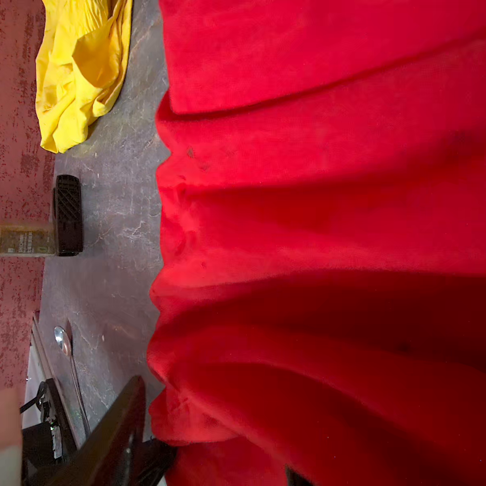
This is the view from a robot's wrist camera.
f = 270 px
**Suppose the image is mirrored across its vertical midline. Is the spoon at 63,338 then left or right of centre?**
right

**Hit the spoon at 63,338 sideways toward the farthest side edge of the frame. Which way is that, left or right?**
right

